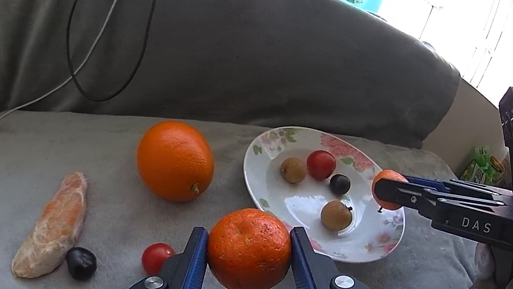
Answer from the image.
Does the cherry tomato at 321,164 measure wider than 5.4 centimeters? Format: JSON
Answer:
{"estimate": false}
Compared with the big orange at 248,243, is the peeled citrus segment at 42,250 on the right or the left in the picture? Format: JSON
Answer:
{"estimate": "left"}
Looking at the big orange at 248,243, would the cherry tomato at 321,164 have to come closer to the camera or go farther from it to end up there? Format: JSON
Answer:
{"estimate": "closer"}
